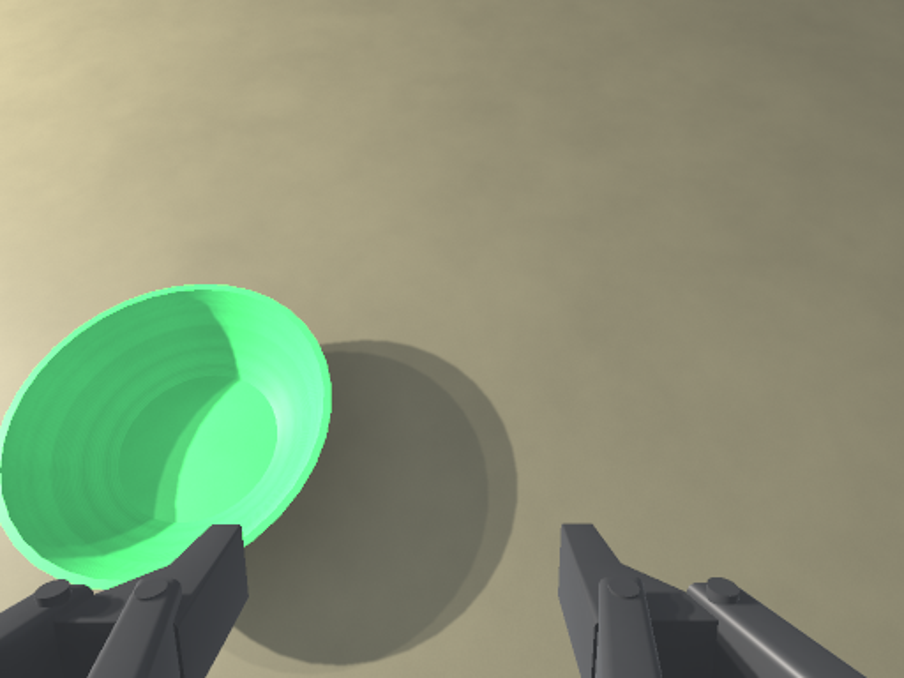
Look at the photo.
Q1. how far left right up down to get on pixel (654, 152)
A1. right 134 millimetres; up 100 millimetres

Q2. How far apart are the fingertips and the bowl located at (161, 431)?
A2. 178 millimetres

Q3. how far left-right is pixel (869, 491) relative to the hand
A3. right 184 millimetres

Q4. Do you need to move left to be aligned with pixel (302, 555)? Reply YES or NO.
A4. YES

Q5. From the fingertips, how far forward (along the gripper axis) is pixel (654, 152)?
A5. 264 millimetres

Q6. Tell me the distance from the viewpoint to pixel (869, 491).
A6. 235 millimetres

Q7. Tell me the distance from the camera to pixel (302, 555).
A7. 222 millimetres

